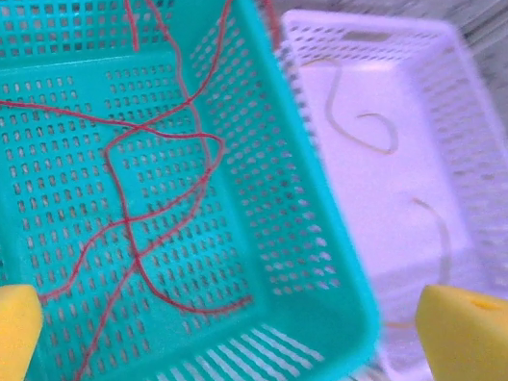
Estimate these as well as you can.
The gripper needs to line up with the teal basket at <293, 174>; what side-to-side move does that take?
Answer:
right 5.3 cm
Does the TCP fall short of the teal basket at <293, 174> after 40 cm along its heading?
Answer:
no
